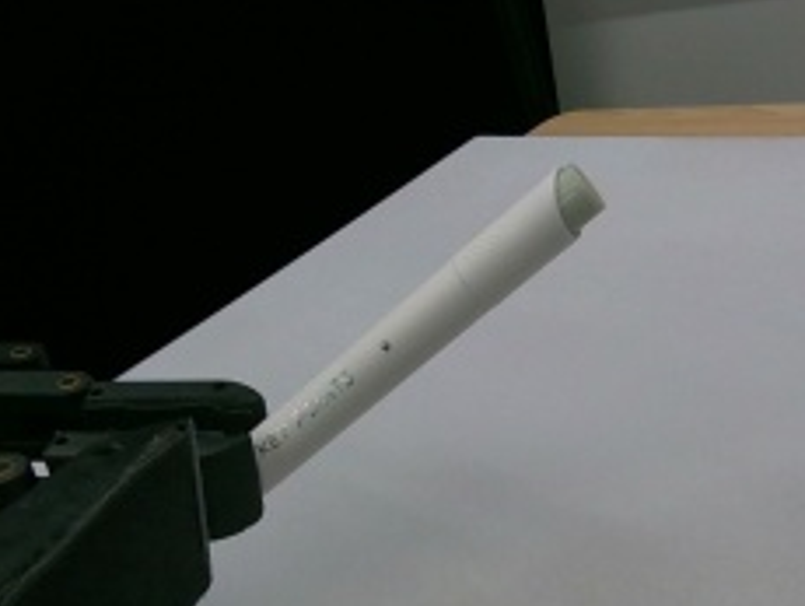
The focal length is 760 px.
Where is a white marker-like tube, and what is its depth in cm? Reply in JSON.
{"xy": [544, 218], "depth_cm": 13.3}
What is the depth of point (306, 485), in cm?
32.7
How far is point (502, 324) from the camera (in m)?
0.38
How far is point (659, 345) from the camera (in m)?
0.32
